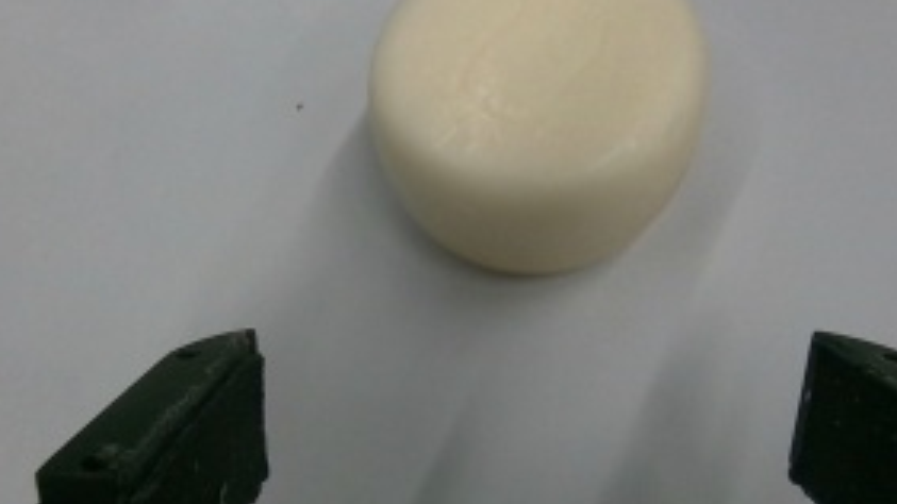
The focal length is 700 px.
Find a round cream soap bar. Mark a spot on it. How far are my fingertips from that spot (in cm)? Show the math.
Where the fingertips would meet: pixel (528, 371), depth ≈ 11.4 cm
Round cream soap bar: pixel (537, 68), depth ≈ 12.8 cm
Ahead = object depth − fingertip depth = 12.8 − 11.4 = 1.4 cm
Right of the fingertips ≈ 0.3 cm
Down from the fingertips ≈ -5.5 cm
Total distance = √(ahead² + right² + down²) = √(1.4² + 0.3² + (-5.5)²) = 5.7 cm
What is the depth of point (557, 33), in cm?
13.0
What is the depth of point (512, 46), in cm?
13.0
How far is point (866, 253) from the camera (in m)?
0.149
